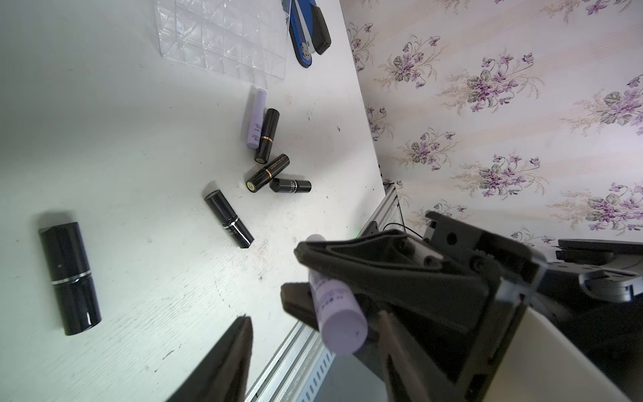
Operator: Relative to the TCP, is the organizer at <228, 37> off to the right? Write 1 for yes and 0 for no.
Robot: 0
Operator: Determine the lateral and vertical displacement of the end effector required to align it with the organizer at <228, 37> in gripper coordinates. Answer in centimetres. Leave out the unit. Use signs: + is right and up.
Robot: (-11.9, 13.2)
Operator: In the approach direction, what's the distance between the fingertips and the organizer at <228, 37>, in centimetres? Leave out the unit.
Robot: 30.1
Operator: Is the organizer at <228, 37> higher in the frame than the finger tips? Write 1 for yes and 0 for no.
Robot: 1
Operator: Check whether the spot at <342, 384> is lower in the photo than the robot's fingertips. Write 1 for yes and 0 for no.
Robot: 1
